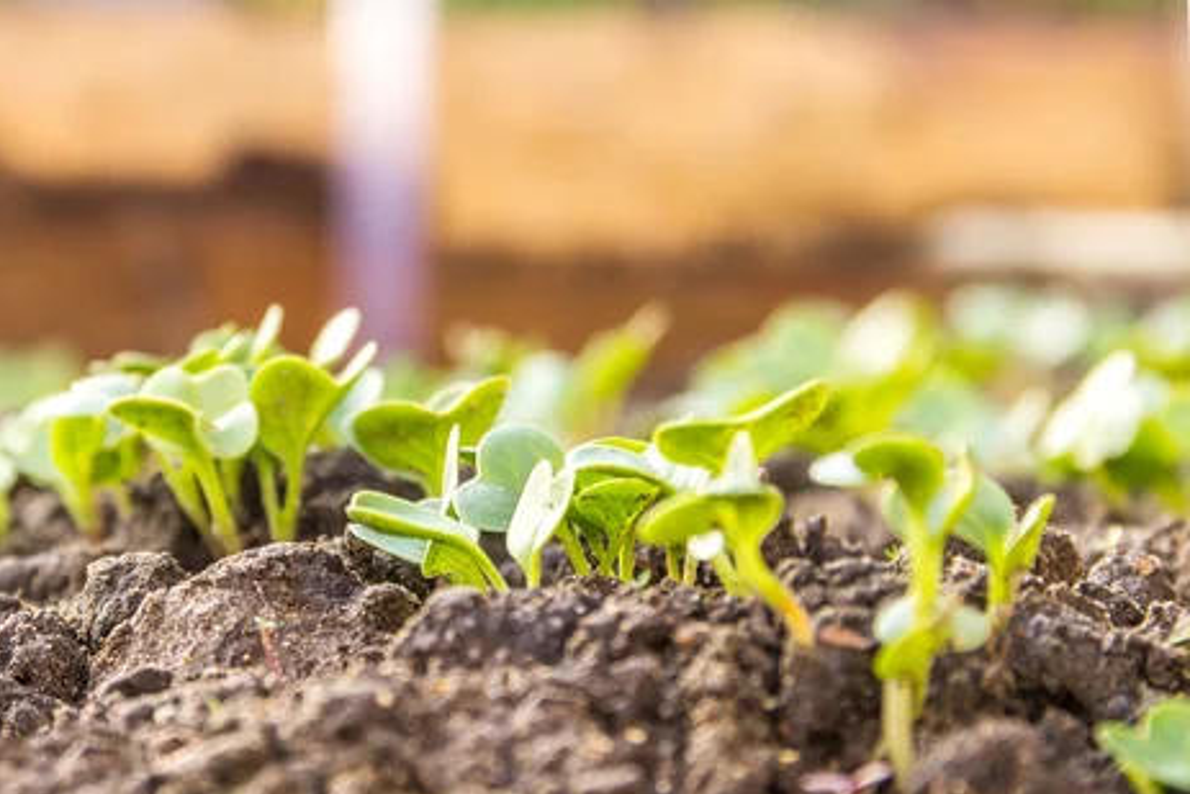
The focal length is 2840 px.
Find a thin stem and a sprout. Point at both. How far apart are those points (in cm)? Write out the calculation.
Thin stem: pixel (898, 728), depth ≈ 32.3 cm
Sprout: pixel (926, 602), depth ≈ 32.4 cm
Gap across the image ≈ 1.5 cm
Depth gap = 32.4 - 32.3 = 0.1 cm
Distance = √(gap across the image² + depth gap²) = √(1.5² + 0.1²) = 1.5 cm
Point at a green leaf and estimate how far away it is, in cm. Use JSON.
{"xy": [749, 422], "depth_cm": 35.4}
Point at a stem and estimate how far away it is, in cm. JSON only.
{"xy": [774, 592], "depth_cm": 33.5}
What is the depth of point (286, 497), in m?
0.44
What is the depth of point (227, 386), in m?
0.41
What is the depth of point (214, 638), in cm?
36.8
